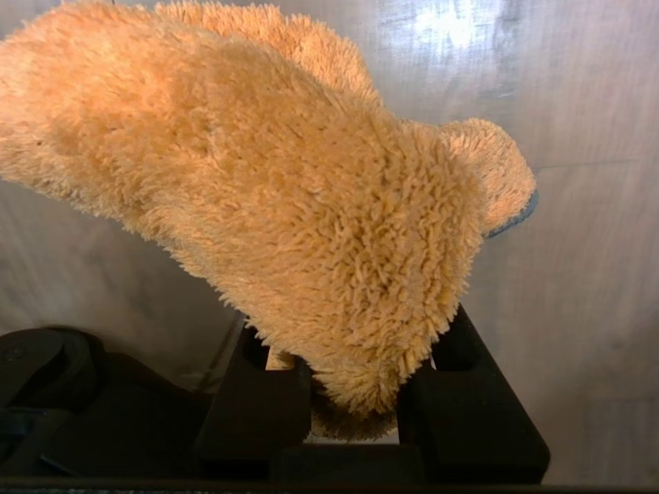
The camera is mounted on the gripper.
Q1. Say which is nearer to the lens: the spot at pixel (53, 357) or the spot at pixel (576, 370).
A1. the spot at pixel (53, 357)

Q2. What's the depth of the spot at pixel (634, 60) in this frame?
A2. 41.2 centimetres

Q3. Where along the depth axis is the spot at pixel (535, 129), counting from the camera?
A3. 43.2 centimetres

Q4. Tell me how far it is between the spot at pixel (634, 60) and the spot at pixel (576, 370).
A4. 36.0 centimetres

Q5. The spot at pixel (651, 145) or the spot at pixel (597, 383), which one's closer?
A5. the spot at pixel (651, 145)

